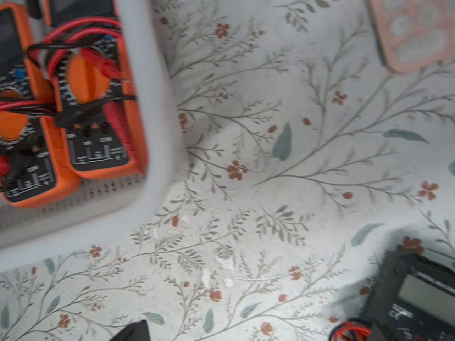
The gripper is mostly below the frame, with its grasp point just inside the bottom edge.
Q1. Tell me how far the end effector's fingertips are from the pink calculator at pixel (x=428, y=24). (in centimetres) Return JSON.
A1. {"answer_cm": 24.8}

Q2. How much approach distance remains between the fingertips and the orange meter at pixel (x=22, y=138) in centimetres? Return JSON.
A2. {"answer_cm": 17.0}

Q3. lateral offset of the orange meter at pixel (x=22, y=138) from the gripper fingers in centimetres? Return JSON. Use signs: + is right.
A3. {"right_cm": -23.7}

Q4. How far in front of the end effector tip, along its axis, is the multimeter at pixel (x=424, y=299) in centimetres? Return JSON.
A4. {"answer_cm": 6.5}

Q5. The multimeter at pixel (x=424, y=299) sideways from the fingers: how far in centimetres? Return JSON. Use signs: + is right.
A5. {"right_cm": 11.9}

